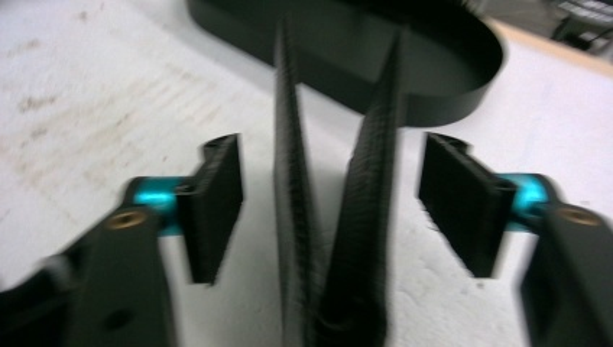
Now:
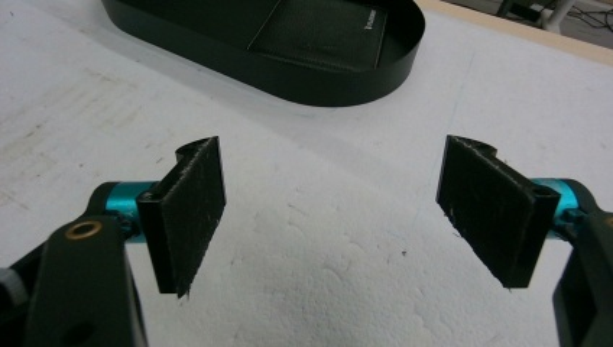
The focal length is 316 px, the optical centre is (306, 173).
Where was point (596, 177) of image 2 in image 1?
out of view
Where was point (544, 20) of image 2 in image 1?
[596, 50]
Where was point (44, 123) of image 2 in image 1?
[131, 113]
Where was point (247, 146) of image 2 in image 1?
[323, 158]
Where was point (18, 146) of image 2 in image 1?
[108, 134]
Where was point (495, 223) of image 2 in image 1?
on the gripper
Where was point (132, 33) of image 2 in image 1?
[211, 33]
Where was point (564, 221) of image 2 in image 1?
on the gripper
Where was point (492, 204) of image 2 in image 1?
on the gripper
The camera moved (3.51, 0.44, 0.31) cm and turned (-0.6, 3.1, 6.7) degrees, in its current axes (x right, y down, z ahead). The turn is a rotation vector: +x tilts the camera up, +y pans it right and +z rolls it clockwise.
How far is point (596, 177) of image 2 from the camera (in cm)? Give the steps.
In image 1: out of view, so can't triangulate
Depth by eye: about 19.6 cm
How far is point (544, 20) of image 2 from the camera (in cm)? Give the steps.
In image 1: (596, 50)
Lens distortion: small
Corrected for the turn = (596, 50) rotated by (0.6, -3.1, -6.7) degrees = (552, 21)
Disparity in x = 552 - 544 = 8 px, too small to triangulate
Depth by eye: about 151.2 cm
